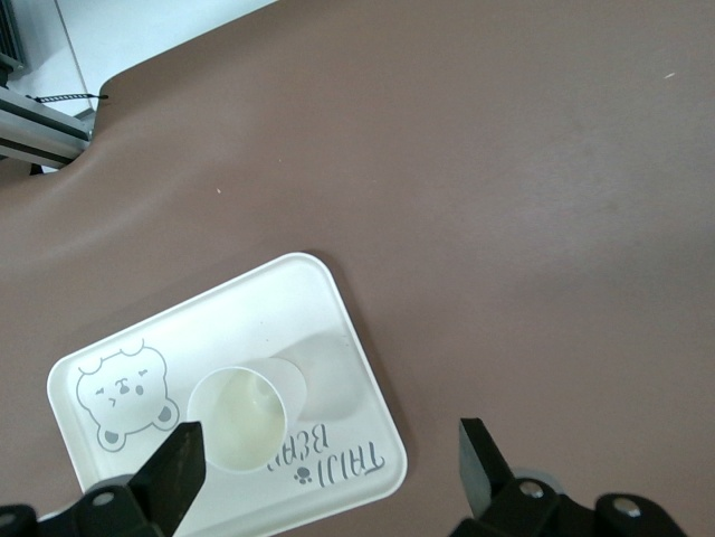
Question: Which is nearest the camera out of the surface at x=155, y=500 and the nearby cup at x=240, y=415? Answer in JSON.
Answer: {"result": "surface at x=155, y=500"}

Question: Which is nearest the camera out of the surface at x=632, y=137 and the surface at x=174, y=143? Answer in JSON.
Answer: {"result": "surface at x=632, y=137"}

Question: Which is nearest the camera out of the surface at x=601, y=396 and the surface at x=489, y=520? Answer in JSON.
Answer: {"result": "surface at x=489, y=520"}

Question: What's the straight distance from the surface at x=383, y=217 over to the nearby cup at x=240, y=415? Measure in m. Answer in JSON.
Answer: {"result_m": 0.218}

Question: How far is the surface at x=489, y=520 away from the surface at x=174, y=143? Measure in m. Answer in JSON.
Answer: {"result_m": 0.413}

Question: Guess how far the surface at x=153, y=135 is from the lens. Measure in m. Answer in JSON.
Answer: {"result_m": 0.409}

